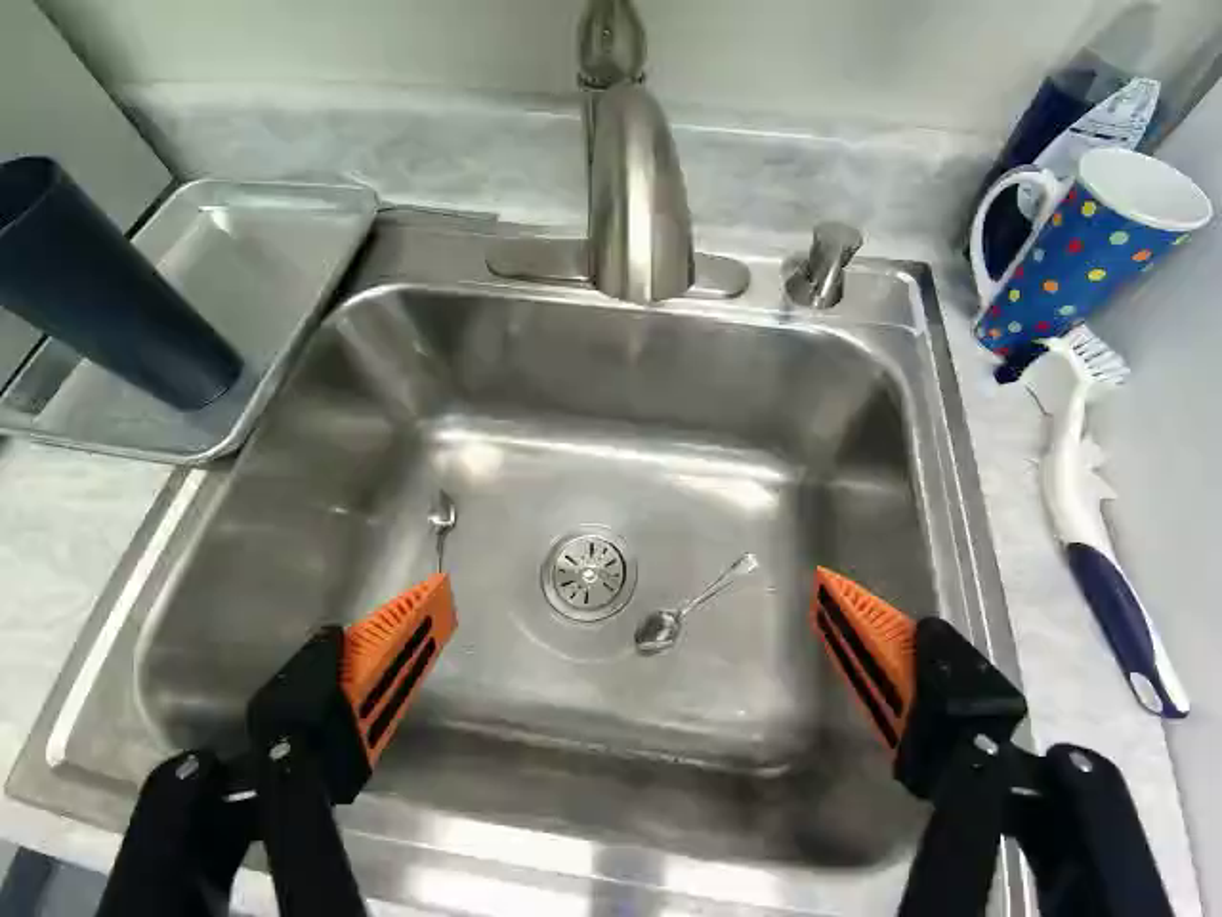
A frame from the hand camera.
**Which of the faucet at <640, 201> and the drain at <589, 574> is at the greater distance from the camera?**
That would be the drain.

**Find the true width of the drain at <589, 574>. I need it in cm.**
I'd say 10.7 cm.

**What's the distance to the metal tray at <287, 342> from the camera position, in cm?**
Roughly 38.8 cm.

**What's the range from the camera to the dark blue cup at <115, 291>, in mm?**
Roughly 261 mm.

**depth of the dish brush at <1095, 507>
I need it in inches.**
I'd estimate 12.4 in.

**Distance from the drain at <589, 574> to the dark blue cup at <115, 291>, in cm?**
approx 43.1 cm

